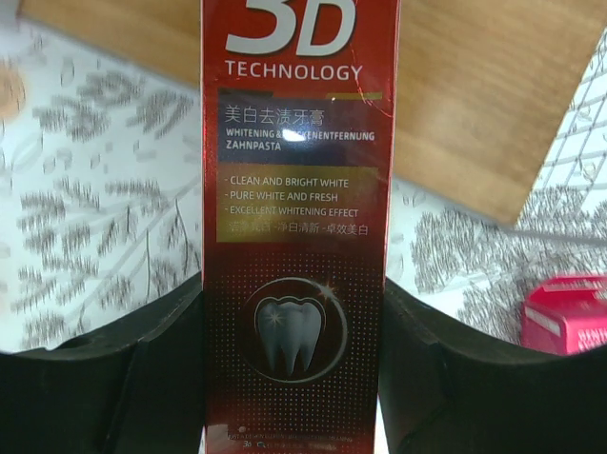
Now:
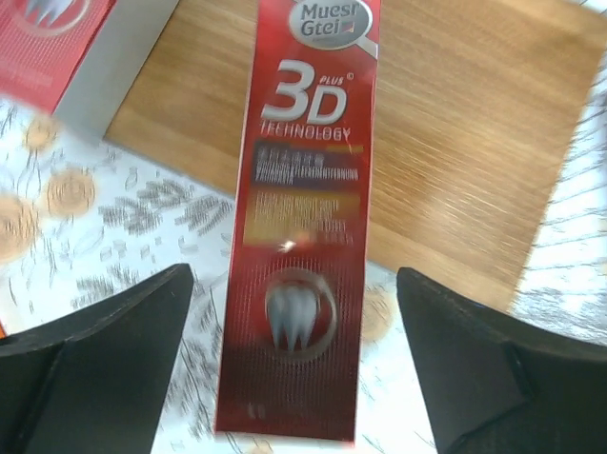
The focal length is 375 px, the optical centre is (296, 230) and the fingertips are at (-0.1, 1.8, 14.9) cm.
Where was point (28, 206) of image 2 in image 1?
out of view
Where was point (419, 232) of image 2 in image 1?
[420, 125]
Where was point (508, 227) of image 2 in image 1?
[525, 115]
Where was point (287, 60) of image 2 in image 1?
out of view
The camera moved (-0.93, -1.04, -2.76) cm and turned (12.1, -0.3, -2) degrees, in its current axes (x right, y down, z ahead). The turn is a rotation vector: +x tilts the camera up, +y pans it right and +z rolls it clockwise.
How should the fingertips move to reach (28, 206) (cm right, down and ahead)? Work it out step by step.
In image 1: out of view, so can't triangulate
Depth by eye ~ 20.5 cm
Right of the camera ~ -14.9 cm
Down from the camera ~ -1.3 cm
From the fingertips = (right, down, depth) - fingertips = (-14.9, -1.3, 20.5) - (-0.1, 1.8, 14.9) = (-14.8, -3.1, 5.6) cm
Between the fingers? no
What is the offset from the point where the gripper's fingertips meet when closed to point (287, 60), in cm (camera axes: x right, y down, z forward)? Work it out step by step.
In image 1: out of view, so can't triangulate
Depth by eye ~ 16.5 cm
Right of the camera = (x - centre x) * depth / focal length = (287 - 296) * 16.5 / 375 = -0.4 cm
Down from the camera = (y - centre y) * depth / focal length = (60 - 230) * 16.5 / 375 = -7.5 cm
From the fingertips = (right, down, depth) - fingertips = (-0.4, -7.5, 16.5) - (-0.1, 1.8, 14.9) = (-0.3, -9.3, 1.6) cm
Between the fingers? no
